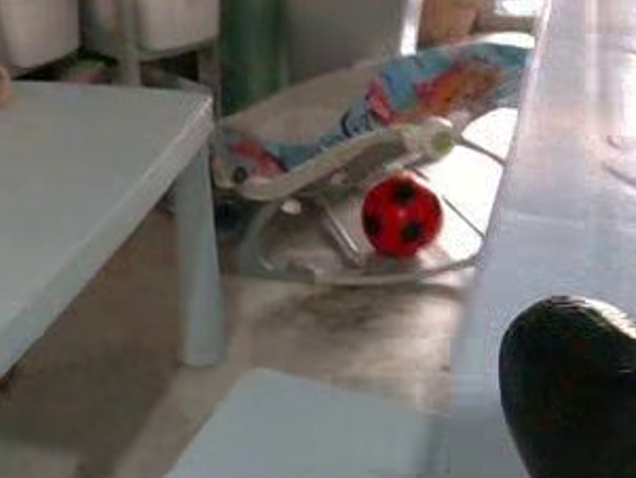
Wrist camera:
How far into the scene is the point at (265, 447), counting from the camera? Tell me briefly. Somewhere near 32.9 inches.
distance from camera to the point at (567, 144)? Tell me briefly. 14.1 inches from the camera.
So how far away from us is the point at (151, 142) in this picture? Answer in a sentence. I'd estimate 41.4 inches.
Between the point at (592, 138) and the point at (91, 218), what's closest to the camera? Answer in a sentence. The point at (592, 138) is nearer the lens.
